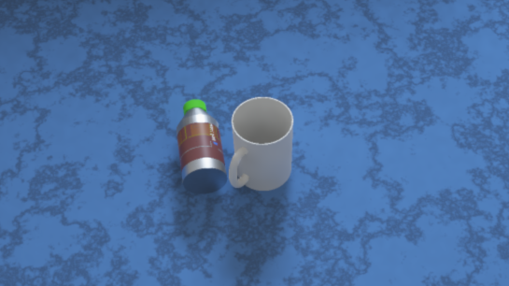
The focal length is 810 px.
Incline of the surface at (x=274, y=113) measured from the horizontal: 89 degrees
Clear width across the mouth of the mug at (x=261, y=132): 3 inches
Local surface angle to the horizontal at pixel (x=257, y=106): 90 degrees
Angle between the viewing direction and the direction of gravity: 38 degrees
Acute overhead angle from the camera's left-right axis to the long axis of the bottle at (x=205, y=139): 81 degrees
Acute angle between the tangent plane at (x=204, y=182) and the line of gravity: 0 degrees
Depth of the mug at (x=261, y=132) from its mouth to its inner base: 4 inches
